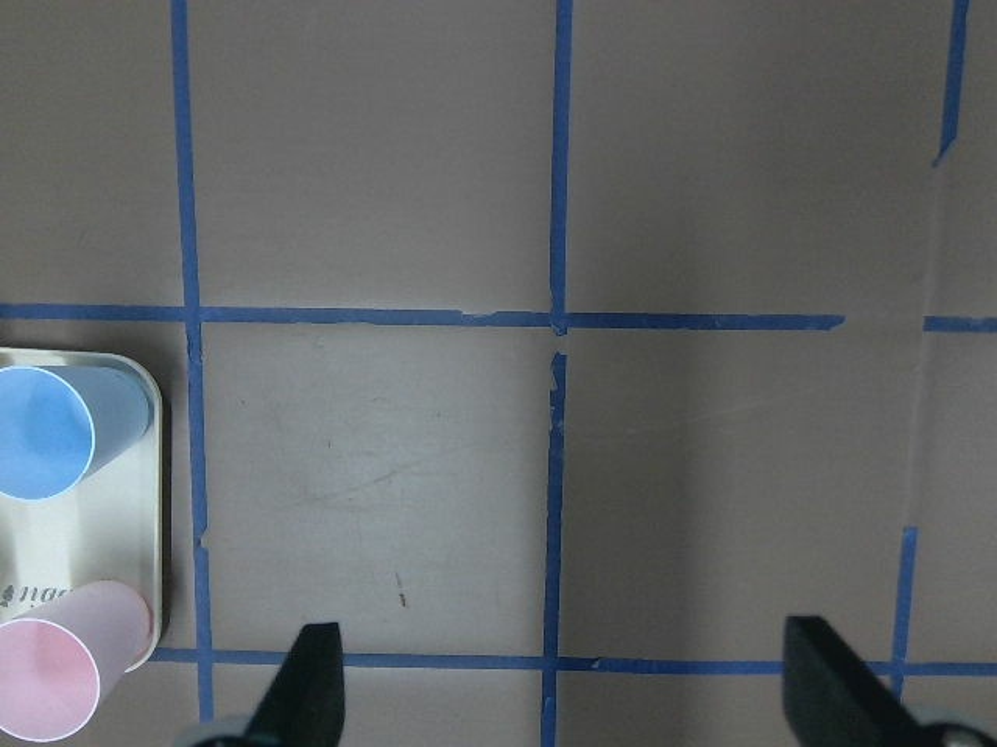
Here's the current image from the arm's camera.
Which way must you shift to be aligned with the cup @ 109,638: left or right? left
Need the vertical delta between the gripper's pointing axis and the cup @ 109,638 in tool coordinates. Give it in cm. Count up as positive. -13
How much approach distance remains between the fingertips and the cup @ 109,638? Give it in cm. 26
